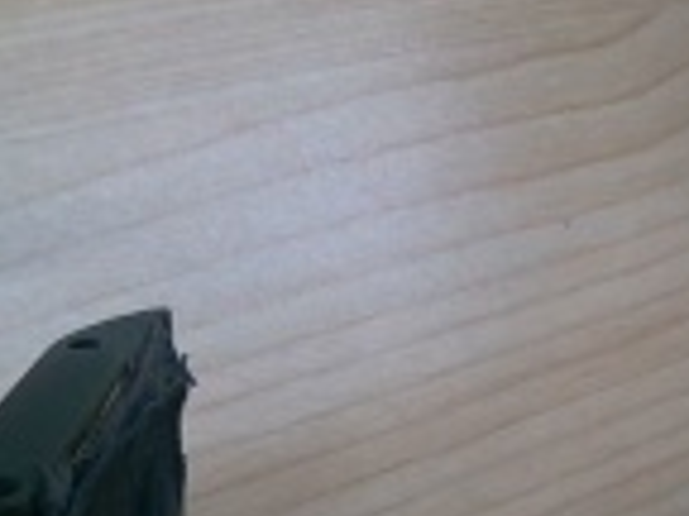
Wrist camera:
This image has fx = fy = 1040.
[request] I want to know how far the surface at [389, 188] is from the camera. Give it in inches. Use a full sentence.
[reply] The surface at [389, 188] has a depth from the camera of 6.3 inches.
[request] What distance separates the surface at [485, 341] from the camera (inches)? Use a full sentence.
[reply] From the viewpoint of this photo, the surface at [485, 341] is 6.2 inches away.
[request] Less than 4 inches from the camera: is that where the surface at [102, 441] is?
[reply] yes
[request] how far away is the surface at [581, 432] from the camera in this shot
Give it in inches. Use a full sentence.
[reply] The distance from the camera to the surface at [581, 432] is 6.2 inches.
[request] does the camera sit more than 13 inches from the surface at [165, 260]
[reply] no
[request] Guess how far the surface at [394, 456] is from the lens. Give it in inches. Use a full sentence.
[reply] The surface at [394, 456] is at a depth of 5.9 inches.
